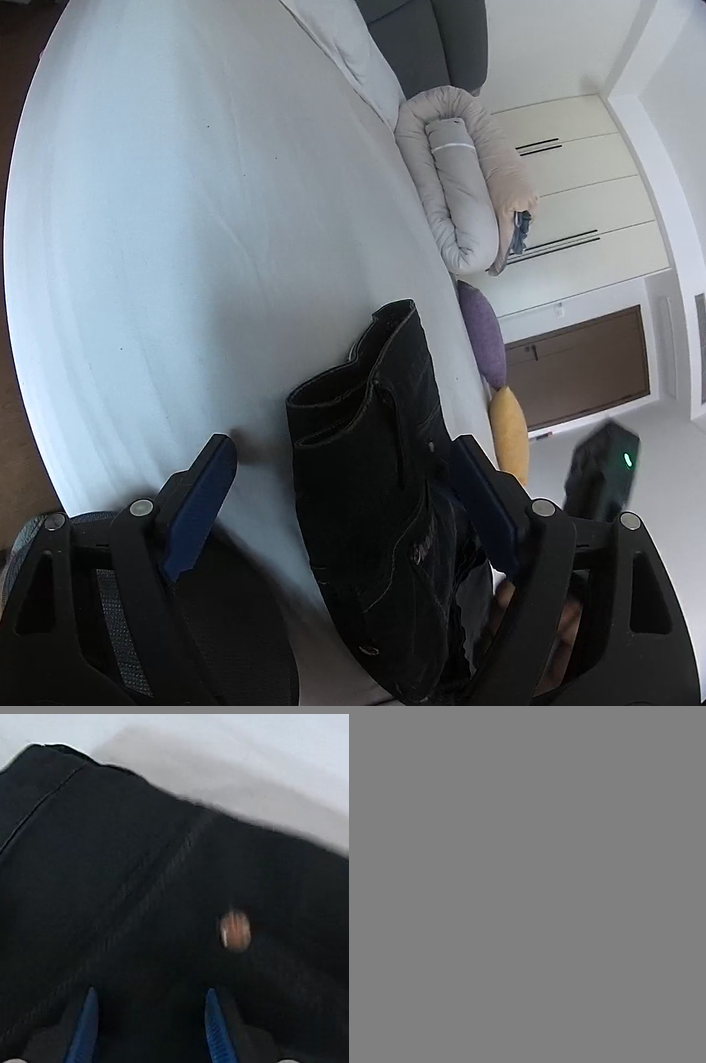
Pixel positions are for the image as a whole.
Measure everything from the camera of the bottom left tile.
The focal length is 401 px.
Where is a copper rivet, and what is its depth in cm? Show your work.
Position in the image: (235, 931)
Endpoints: (232, 909), (238, 952)
Size in the image = √((238 - 232)² + (952 - 909)²) = 43 px
Actual size ≈ 1.5 cm
Depth = focal length · actual size / size in the image = 401 · 1.5 / 43 = 14.0 cm
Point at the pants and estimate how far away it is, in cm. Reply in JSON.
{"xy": [151, 910], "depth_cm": 14.5}
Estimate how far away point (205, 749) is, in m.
0.219
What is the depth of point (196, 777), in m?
0.210
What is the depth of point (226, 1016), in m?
0.103
